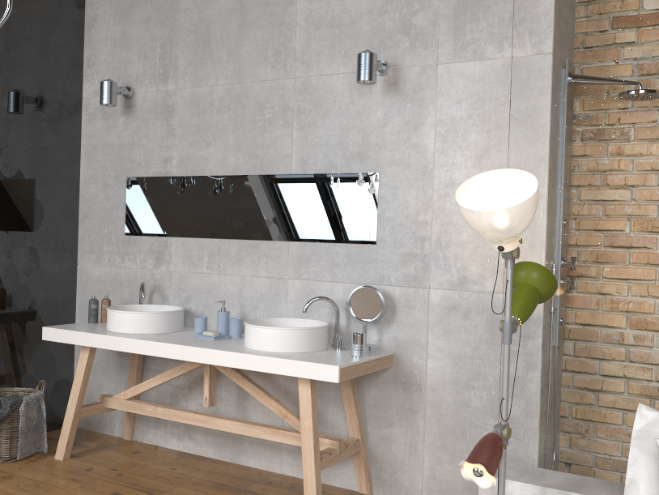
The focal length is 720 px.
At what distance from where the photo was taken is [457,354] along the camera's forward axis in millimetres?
3530

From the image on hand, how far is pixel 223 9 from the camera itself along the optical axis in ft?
14.2

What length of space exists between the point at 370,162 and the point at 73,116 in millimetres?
2263

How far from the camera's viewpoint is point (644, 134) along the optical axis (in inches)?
98.6

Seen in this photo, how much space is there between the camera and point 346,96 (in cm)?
387

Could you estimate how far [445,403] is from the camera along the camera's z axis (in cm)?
356

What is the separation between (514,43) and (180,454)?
3.07 meters

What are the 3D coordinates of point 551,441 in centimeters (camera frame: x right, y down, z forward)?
(83, 73, 266)

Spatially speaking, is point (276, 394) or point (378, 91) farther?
point (276, 394)

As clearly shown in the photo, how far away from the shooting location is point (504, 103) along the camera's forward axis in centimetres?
341

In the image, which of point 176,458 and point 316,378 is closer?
point 316,378

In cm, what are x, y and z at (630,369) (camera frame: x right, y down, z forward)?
(107, 44, 252)

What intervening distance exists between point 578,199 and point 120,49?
3324 mm

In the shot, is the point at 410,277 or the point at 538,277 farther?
the point at 410,277

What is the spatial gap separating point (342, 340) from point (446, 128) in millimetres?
1197

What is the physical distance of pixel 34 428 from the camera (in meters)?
4.23

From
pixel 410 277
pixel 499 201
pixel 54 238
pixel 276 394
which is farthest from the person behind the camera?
pixel 54 238

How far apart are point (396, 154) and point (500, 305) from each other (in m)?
0.94

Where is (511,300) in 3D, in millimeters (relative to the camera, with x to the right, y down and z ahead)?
(610, 179, 2388)

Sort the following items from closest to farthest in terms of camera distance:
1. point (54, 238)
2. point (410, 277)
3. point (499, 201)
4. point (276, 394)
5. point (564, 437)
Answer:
point (499, 201) → point (564, 437) → point (410, 277) → point (276, 394) → point (54, 238)

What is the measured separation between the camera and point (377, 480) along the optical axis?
3.75 m

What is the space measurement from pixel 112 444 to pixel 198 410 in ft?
2.13

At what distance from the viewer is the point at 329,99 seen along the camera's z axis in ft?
12.9
